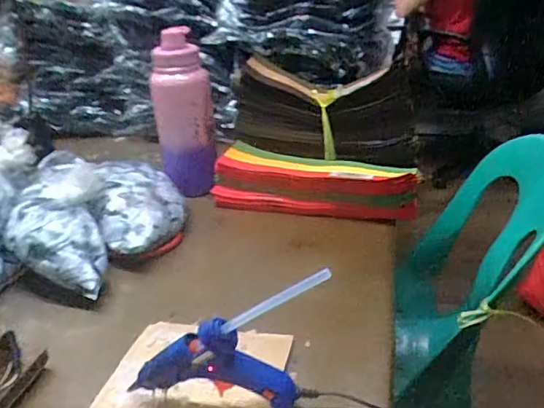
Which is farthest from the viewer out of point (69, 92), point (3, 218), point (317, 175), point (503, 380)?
point (503, 380)

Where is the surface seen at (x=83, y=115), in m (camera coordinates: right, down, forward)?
(-0.439, -0.207, 1.149)

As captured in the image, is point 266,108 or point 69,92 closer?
point 266,108

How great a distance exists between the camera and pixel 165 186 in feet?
2.440

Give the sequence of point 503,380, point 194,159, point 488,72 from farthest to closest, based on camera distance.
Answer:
point 488,72 → point 503,380 → point 194,159

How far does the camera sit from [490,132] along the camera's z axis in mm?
2602

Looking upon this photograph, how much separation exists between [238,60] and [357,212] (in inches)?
15.51

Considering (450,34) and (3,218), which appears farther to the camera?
(450,34)

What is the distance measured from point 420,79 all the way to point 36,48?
1.390 meters

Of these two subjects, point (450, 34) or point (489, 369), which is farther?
point (450, 34)

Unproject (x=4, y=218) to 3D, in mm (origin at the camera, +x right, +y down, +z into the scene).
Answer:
(-337, 19, 620)

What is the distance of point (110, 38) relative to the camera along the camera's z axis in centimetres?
101.9

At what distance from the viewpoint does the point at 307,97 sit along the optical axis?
0.789m

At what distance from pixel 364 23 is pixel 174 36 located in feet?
0.986

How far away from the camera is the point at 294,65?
85.6cm

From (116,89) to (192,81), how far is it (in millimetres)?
393

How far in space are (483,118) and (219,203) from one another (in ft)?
7.087

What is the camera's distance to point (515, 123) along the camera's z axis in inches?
104.50

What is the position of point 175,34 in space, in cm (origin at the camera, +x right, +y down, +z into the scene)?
(-14.6, -25.7, 74.6)

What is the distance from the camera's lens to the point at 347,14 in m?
0.802

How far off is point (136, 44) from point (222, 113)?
225 millimetres

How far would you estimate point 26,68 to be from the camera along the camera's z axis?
1.120 metres

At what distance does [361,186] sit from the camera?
2.302ft
